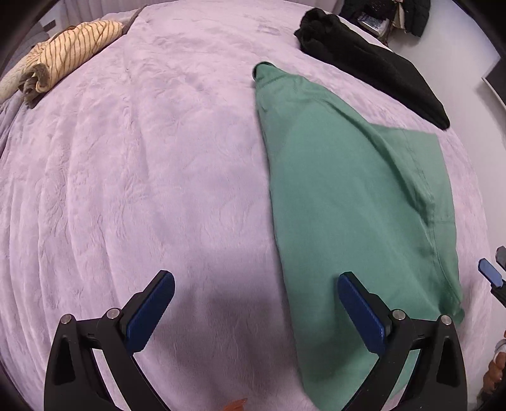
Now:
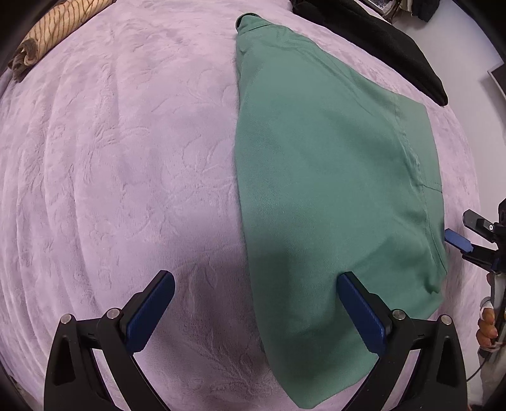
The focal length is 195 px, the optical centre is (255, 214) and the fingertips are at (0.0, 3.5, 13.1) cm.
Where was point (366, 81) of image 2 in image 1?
[377, 125]
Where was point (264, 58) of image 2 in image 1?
[285, 113]
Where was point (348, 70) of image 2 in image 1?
[363, 116]
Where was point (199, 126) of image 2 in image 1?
[232, 186]
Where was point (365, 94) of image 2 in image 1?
[380, 138]
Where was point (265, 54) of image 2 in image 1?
[286, 108]
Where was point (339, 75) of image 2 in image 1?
[356, 122]
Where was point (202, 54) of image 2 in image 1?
[226, 106]
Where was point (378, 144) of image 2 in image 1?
[392, 184]
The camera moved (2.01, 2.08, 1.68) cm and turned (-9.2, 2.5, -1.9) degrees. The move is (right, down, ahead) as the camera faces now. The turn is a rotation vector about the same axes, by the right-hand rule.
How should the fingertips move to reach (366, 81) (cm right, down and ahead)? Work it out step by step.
Match in image 1: (377, 125)
Lens distortion: too large to triangulate
Estimated depth ~ 16.2 cm
Right of the camera ~ 13.1 cm
Down from the camera ~ -15.7 cm
Offset = (right, down, depth) - fingertips = (13.1, -15.7, 16.2) - (0.0, 3.5, 13.1) = (13.1, -19.2, 3.1) cm
Between the fingers? no
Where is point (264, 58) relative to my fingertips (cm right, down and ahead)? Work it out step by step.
Match in image 1: (285, 113)
Lens distortion: too large to triangulate
Estimated depth ~ 14.2 cm
Right of the camera ~ 0.9 cm
Down from the camera ~ -14.9 cm
Offset = (right, down, depth) - fingertips = (0.9, -14.9, 14.2) - (0.0, 3.5, 13.1) = (0.9, -18.4, 1.1) cm
Between the fingers? no
